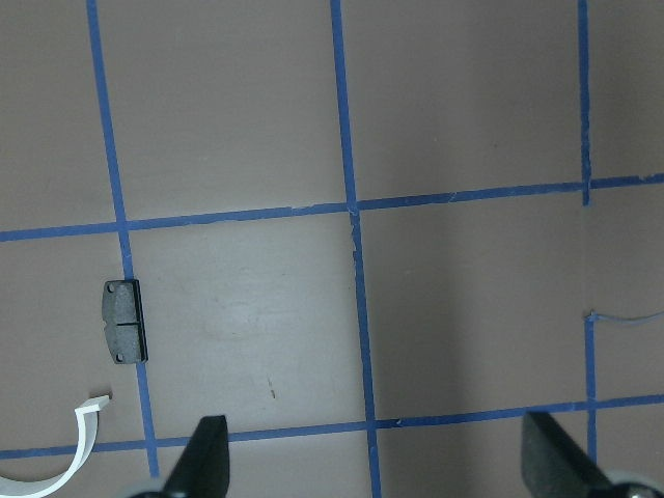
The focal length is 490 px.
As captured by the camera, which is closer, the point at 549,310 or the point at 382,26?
the point at 382,26

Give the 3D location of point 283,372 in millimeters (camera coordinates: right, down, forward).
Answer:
(-62, 134, 525)

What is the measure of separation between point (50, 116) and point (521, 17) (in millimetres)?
474

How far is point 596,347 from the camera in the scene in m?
0.525

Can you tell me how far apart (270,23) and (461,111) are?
8.11 inches

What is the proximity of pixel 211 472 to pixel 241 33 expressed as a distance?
0.442 meters

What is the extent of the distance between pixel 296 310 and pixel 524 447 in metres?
0.388

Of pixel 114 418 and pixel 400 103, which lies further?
pixel 114 418

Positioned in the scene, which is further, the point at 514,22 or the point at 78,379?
the point at 78,379

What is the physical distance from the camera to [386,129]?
0.487 metres

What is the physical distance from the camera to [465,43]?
47.4 centimetres

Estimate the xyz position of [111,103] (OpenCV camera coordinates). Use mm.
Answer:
(-227, -145, 479)

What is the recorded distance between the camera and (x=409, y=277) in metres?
0.511

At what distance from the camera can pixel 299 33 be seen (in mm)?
471

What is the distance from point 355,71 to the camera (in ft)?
1.567

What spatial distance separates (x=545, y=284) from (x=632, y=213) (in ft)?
0.378

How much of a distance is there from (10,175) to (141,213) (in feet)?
0.444

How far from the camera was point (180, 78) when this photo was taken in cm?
47.6

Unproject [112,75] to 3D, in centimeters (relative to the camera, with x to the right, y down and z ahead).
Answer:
(-22.4, -17.1, 47.5)

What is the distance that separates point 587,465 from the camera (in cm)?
11.4

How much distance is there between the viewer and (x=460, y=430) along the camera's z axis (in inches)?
21.16
